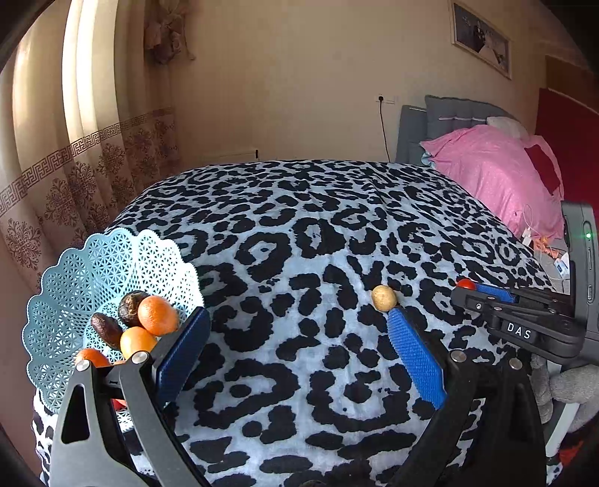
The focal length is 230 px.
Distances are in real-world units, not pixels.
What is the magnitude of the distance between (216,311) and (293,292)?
8.2cm

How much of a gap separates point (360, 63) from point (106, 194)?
173.8 centimetres

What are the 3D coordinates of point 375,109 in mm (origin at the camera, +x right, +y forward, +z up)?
(594, 1461, 1030)

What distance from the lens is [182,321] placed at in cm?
19.0

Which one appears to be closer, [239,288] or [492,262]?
[239,288]

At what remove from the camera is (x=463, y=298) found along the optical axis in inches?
6.79

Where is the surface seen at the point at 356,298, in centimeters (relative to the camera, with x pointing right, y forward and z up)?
(6.3, 23.4, -5.5)

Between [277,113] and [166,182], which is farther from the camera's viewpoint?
[277,113]

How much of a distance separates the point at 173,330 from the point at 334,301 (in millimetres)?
161

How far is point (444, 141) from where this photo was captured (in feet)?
4.301

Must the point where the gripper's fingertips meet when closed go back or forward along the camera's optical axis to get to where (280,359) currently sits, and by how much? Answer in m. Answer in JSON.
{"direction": "forward", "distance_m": 0.052}

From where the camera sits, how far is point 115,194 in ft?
2.429

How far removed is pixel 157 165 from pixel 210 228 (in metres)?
1.170

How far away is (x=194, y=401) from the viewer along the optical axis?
0.144 m

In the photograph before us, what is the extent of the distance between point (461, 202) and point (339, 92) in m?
1.390

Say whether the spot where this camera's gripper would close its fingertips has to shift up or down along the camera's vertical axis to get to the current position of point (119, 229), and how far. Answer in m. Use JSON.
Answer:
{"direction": "up", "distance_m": 0.054}

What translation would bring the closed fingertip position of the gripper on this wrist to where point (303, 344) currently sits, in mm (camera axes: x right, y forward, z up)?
(6, 64, -54)

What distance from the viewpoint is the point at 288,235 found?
0.304 m

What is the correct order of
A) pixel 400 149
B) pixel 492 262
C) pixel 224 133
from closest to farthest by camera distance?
pixel 492 262
pixel 224 133
pixel 400 149

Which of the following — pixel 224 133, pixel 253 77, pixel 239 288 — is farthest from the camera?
pixel 224 133

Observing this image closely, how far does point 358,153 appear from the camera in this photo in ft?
5.340

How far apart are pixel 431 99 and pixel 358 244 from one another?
1.709 meters

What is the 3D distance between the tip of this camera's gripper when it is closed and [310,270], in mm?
134

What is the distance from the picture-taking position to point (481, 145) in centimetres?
103.9

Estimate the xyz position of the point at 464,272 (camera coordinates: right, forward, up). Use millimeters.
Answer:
(232, 258, -37)

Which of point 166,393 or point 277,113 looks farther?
point 277,113

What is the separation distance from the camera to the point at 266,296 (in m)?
0.233
